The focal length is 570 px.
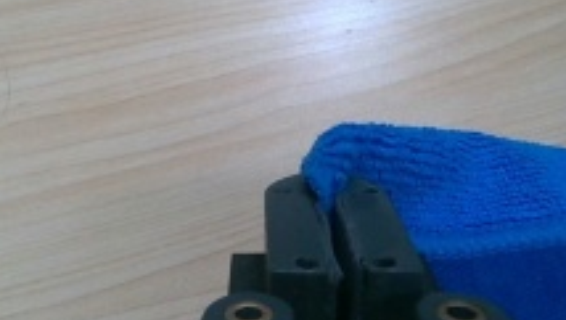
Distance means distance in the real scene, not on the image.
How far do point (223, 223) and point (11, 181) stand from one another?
0.078m

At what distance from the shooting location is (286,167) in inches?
8.74

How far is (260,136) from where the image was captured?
0.757 feet

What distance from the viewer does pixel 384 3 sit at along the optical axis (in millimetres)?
297

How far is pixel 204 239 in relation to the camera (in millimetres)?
197

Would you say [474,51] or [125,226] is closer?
[125,226]

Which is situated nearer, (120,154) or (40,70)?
(120,154)

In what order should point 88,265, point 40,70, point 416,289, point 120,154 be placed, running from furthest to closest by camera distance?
point 40,70, point 120,154, point 88,265, point 416,289

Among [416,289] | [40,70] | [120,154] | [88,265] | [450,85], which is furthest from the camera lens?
[450,85]

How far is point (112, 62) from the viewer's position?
0.246 metres

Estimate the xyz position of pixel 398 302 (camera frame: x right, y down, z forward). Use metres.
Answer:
(0.016, 0.020, 0.078)

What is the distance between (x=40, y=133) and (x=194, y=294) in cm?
9.0

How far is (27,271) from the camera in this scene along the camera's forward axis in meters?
0.181

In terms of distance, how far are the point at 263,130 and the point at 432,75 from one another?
0.290ft

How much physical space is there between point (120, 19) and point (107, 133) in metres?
0.070

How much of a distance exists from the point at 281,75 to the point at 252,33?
30 millimetres

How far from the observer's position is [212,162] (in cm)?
21.9

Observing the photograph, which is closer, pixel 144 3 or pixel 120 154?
pixel 120 154

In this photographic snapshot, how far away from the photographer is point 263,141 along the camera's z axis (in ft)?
0.751

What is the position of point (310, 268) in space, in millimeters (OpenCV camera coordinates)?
(4, 15, 80)

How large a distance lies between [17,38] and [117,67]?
4.8cm

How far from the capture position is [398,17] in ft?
0.959

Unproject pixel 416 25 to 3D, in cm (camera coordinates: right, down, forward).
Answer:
(6.6, -6.7, 29.0)
